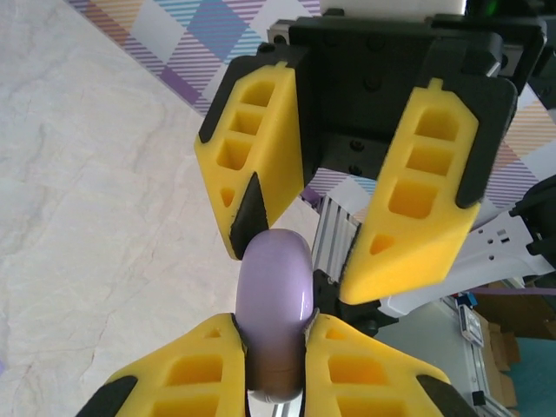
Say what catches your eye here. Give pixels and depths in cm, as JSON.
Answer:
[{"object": "rounded charging case", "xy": [276, 295], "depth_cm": 7.9}]

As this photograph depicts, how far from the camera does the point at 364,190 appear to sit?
76.7 cm

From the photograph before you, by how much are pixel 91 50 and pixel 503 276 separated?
0.682m

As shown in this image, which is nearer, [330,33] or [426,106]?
[426,106]

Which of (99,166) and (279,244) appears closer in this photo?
(279,244)

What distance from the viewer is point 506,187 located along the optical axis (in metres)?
0.677

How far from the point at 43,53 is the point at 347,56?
21.83 inches

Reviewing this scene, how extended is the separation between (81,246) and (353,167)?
0.363 m

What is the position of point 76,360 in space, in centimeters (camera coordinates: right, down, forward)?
(-20.0, 15.4, 34.3)

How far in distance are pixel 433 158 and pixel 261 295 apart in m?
0.058

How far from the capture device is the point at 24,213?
0.380 metres

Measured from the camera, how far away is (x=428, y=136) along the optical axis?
99 millimetres

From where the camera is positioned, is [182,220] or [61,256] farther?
[182,220]

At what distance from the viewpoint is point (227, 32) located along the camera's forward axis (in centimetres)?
62.2

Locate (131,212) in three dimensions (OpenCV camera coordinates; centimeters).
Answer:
(-19.3, 0.4, 46.4)

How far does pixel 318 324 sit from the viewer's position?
8.0 centimetres

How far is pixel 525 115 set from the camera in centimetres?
58.6

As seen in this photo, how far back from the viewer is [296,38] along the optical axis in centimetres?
12.8
